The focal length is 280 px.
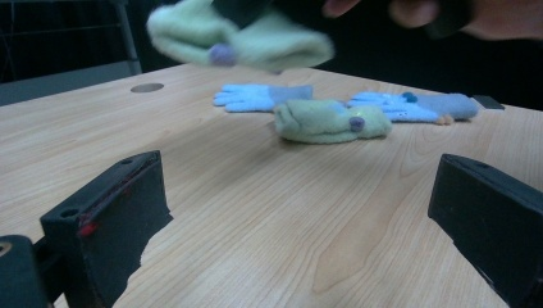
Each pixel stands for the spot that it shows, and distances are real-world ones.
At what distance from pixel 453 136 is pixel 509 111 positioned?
0.121 meters

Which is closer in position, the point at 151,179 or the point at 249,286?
the point at 151,179

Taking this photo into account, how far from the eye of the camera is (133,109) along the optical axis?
1.174ft

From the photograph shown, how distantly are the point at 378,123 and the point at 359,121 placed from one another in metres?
0.021

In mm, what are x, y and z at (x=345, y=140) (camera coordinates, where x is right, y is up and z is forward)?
(72, 14, 274)

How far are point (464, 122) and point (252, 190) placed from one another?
25.8cm

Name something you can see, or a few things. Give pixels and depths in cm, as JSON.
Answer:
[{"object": "counter", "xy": [269, 212], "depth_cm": 19.1}]

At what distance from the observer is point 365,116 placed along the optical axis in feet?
0.930

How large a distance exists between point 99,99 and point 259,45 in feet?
1.110

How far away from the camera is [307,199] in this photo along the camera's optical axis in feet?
0.663

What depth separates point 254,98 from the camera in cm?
36.0

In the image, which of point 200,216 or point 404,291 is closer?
point 404,291

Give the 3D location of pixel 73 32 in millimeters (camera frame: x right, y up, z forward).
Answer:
(-958, 587, 1334)

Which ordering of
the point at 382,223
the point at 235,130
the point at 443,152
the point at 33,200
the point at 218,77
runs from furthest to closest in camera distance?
the point at 218,77 > the point at 235,130 > the point at 443,152 > the point at 33,200 > the point at 382,223

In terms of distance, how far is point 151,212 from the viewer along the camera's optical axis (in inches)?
2.98

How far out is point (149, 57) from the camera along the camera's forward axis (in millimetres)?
1560

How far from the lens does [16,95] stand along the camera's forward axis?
4.131ft

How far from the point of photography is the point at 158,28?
0.173 meters
